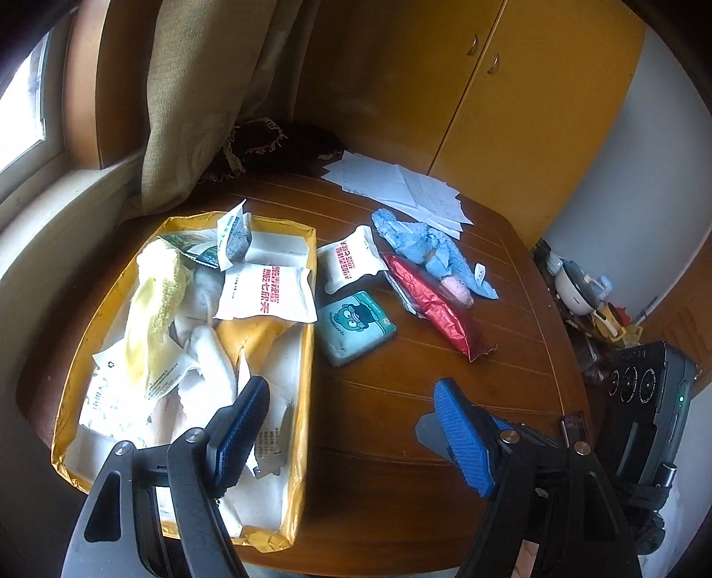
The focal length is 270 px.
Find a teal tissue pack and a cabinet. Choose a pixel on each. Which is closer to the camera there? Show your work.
Teal tissue pack: at (356, 325), depth: about 26.0 cm
Cabinet: at (534, 111), depth: about 44.8 cm
Compare the depths: 26.0 < 44.8
Closer to the camera: teal tissue pack
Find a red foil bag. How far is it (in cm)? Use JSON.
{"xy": [436, 307], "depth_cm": 28.0}
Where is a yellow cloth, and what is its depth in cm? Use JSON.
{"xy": [156, 303], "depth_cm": 15.2}
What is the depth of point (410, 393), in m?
0.249
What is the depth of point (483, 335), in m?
0.334
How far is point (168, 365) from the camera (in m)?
0.160
